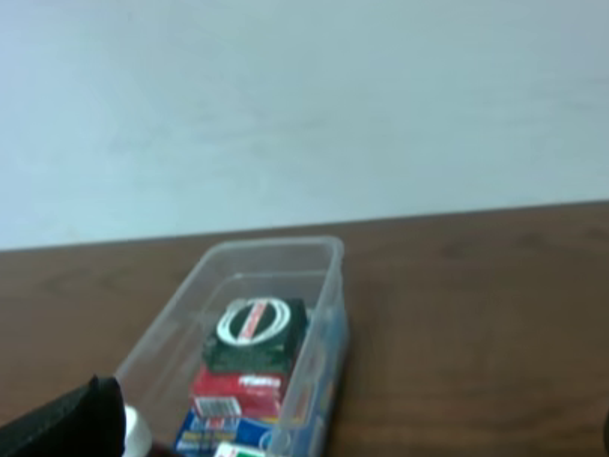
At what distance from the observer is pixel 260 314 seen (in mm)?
370

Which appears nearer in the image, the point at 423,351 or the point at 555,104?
the point at 423,351

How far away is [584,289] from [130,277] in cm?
53.7

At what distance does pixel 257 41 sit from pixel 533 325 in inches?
16.56

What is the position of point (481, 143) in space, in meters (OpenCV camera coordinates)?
(0.210, -0.101, 0.558)

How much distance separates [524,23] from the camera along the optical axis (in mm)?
486

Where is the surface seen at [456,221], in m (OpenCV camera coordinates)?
(0.193, -0.009, 0.600)

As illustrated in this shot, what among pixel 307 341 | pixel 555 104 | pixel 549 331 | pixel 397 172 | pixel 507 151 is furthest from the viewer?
pixel 397 172

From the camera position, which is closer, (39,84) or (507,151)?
(507,151)

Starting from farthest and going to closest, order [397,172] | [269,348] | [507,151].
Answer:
[397,172], [507,151], [269,348]

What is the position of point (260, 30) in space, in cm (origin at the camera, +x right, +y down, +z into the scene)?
(-4.6, -22.0, 55.8)

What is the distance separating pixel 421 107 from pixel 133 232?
45.5cm

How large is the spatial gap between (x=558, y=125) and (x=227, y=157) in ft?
1.331

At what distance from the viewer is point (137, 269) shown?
0.668 metres

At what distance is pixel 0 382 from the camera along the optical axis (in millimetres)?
523

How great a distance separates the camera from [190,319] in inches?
16.14

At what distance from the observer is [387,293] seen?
0.506 metres

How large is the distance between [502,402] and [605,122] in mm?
352

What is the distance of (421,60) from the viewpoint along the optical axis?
530 mm

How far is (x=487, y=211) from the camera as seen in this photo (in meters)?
0.605

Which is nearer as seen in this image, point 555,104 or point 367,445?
point 367,445

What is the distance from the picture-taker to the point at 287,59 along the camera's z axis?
0.567m

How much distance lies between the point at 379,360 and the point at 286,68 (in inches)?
13.60
